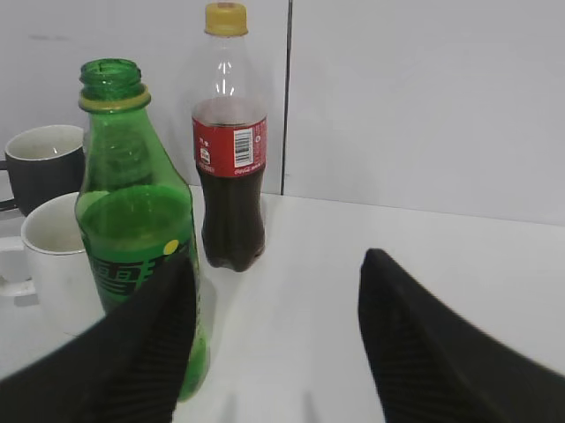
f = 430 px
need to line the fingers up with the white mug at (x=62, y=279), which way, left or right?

Left.

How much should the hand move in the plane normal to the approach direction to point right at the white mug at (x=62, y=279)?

164 mm left, 124 mm down.

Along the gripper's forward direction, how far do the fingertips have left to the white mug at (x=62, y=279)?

183 mm.

